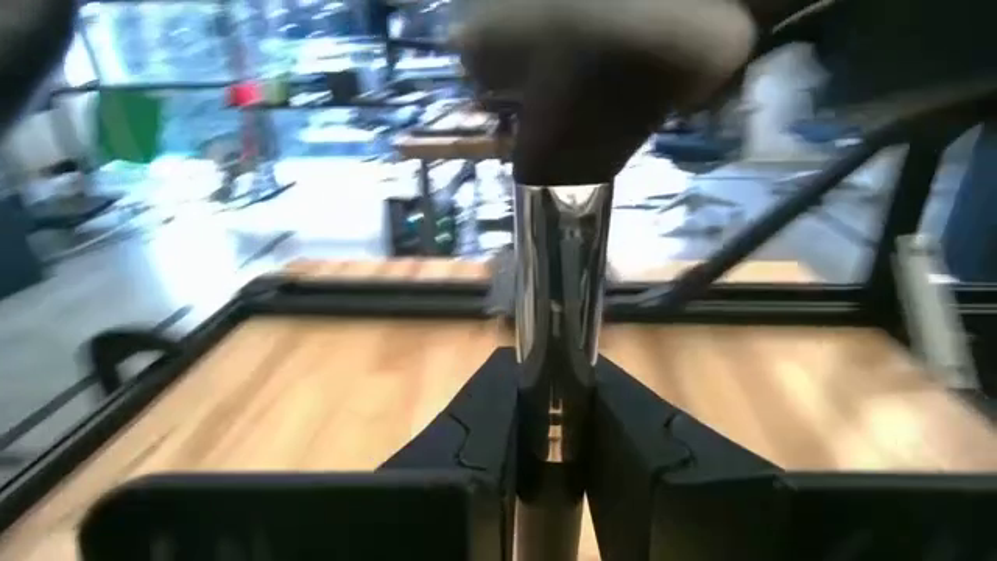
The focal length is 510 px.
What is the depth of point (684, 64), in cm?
6.2
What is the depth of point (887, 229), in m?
0.503
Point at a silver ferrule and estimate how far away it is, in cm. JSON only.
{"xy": [563, 212], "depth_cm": 7.2}
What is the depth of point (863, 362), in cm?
48.7
